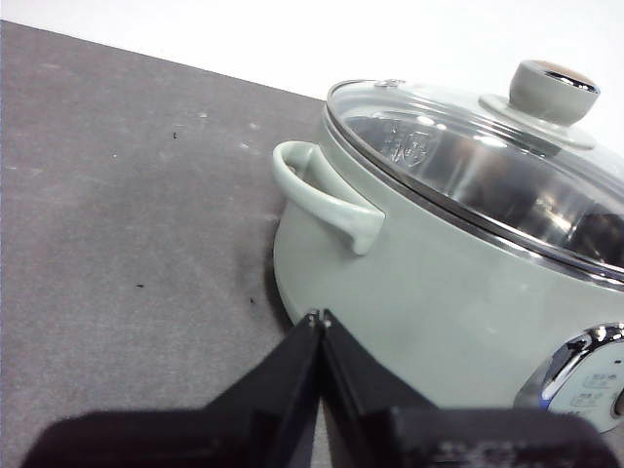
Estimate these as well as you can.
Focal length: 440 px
<question>Before grasping the steamer at (429, 293), should you move the gripper right?</question>
<answer>yes</answer>
<question>In this picture, how far from the camera is the steamer at (429, 293)?</question>
<answer>8.1 inches</answer>
